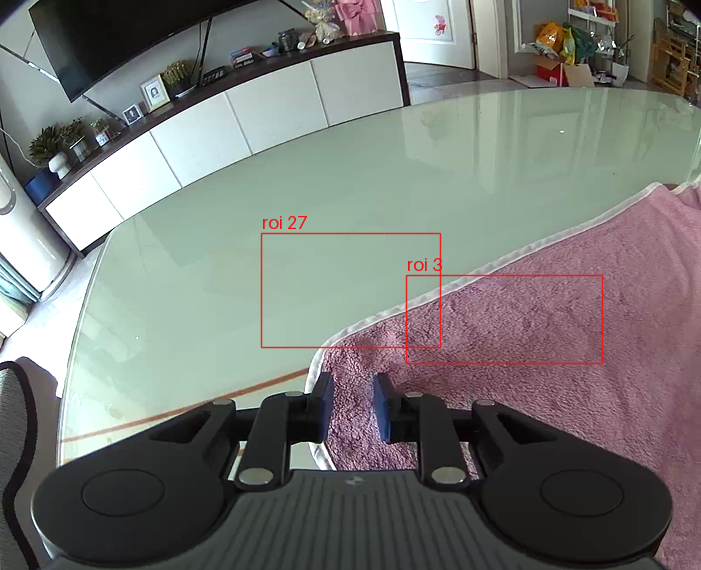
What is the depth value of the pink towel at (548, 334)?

15.3 cm

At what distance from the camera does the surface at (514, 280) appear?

17.8 cm

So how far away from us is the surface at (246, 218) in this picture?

28.1 cm

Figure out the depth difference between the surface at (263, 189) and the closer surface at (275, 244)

5.6 cm

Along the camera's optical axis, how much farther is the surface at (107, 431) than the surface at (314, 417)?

8.6 cm

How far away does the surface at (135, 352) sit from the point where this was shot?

21.6 cm

